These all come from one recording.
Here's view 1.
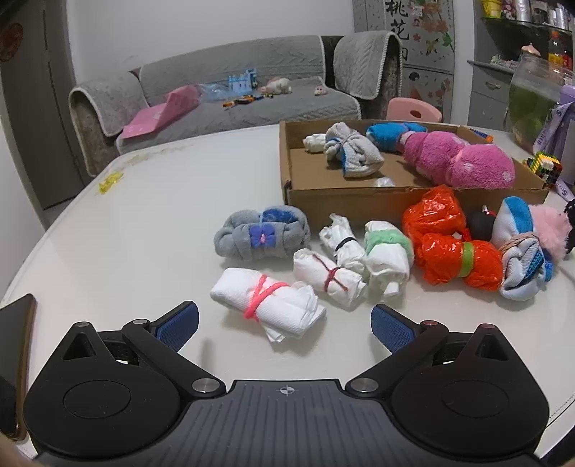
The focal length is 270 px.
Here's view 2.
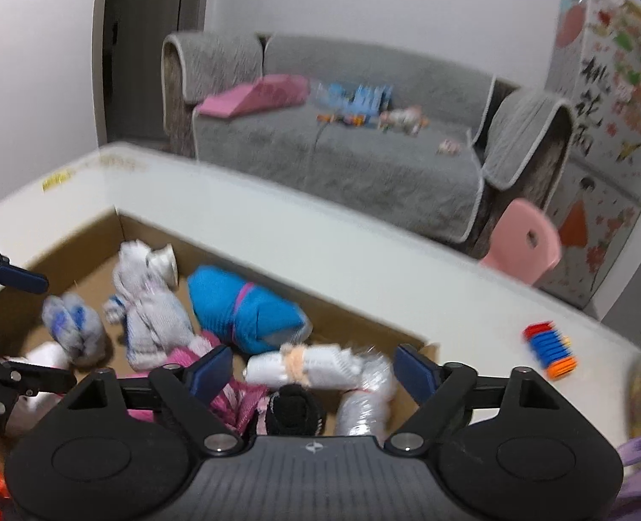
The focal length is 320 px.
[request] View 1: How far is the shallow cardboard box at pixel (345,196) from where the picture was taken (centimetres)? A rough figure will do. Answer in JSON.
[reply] {"result_cm": 21}
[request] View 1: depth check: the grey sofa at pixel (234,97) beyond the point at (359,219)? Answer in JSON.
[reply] {"result": true}
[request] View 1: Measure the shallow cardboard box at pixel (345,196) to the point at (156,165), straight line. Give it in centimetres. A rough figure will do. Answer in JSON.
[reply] {"result_cm": 37}
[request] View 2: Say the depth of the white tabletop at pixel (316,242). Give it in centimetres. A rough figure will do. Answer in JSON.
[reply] {"result_cm": 35}
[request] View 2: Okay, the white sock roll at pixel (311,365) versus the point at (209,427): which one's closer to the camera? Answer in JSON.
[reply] {"result": "point at (209,427)"}
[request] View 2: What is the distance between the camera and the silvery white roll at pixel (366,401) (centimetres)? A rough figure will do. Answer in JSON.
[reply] {"result_cm": 16}
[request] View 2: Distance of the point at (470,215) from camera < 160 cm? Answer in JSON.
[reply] {"result": true}
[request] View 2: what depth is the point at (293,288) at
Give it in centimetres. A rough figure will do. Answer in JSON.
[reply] {"result_cm": 22}
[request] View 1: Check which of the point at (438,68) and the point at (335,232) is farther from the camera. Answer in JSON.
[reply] {"result": "point at (438,68)"}
